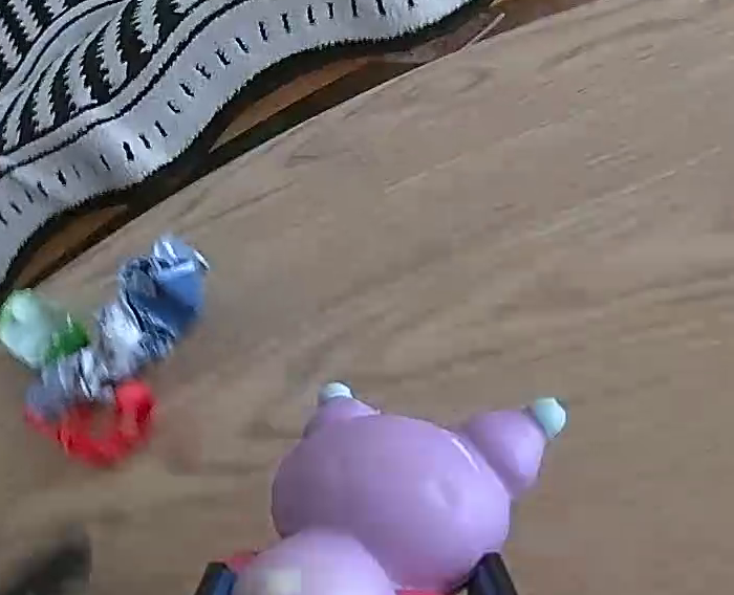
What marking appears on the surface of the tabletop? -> A wood-grain pattern.
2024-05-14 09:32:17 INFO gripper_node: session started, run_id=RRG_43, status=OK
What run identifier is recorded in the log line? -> RRG_43
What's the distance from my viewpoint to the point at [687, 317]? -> Somewhere near 0.175 m.
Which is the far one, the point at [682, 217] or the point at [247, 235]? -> I'd go with the point at [247, 235].
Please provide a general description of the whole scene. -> A light brown wooden table is seen from above, with a smooth purple object with pale tips near the lower edge, between two dark gripper tips. To the left lies a group of crumpled blue, grey, green and red items. A black-and-white patterned textile is visible beyond the edge of the table.
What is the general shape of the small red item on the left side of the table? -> A ring or loop.
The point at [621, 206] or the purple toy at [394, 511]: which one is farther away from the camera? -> The point at [621, 206].
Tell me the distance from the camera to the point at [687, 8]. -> Estimated at 0.292 m.
